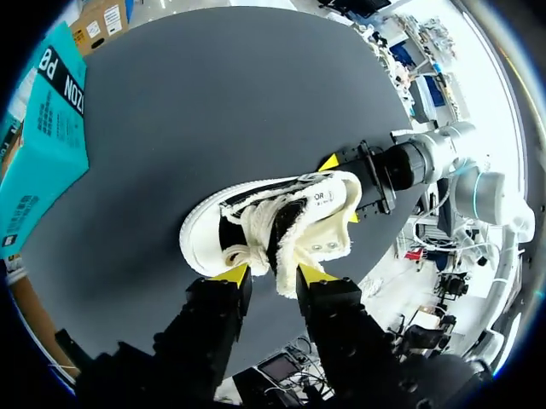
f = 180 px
The spot at <361, 71> or the spot at <325, 158>: which one is farther away from the camera? Answer: the spot at <361, 71>
The spot at <426, 175> closer than 10 centimeters to the lens? Write 1 for yes and 0 for no. Answer: 0
Which is at less depth: the spot at <278, 113> or the spot at <153, 96>? Answer: the spot at <153, 96>
Estimate the distance that separates the spot at <408, 131> and the spot at <278, 113>. Answer: 25.1 centimeters
